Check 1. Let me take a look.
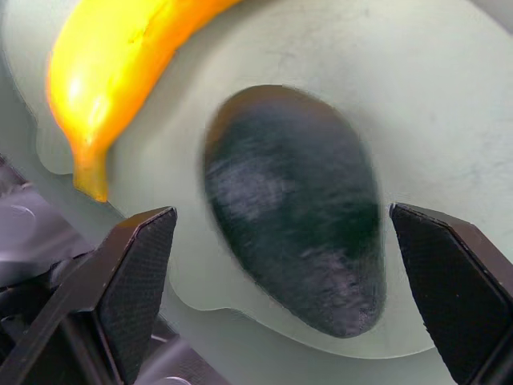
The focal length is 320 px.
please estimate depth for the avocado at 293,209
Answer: about 3.4 inches
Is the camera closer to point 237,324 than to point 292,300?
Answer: nope
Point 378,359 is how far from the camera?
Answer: about 4.7 inches
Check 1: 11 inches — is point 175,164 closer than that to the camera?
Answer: yep
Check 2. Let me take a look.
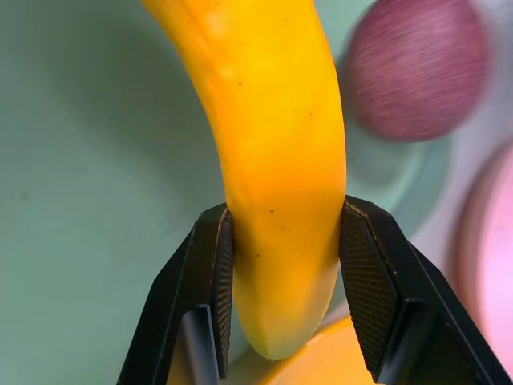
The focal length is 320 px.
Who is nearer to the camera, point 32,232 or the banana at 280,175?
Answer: the banana at 280,175
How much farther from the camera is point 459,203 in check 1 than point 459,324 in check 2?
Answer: 2.9 inches
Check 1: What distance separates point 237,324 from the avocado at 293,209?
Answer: about 2.8 inches
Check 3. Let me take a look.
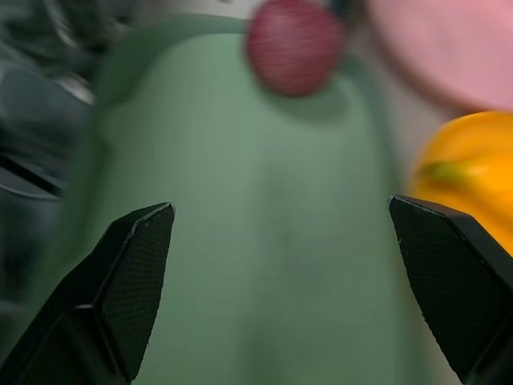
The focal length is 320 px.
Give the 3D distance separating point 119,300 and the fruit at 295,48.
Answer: about 6.7 inches
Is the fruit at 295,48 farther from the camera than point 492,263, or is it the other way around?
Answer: the fruit at 295,48
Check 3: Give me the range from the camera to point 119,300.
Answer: about 2.5 inches
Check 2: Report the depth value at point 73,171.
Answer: about 4.6 inches
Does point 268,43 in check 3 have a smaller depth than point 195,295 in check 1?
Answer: nope
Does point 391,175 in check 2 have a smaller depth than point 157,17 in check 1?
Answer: nope
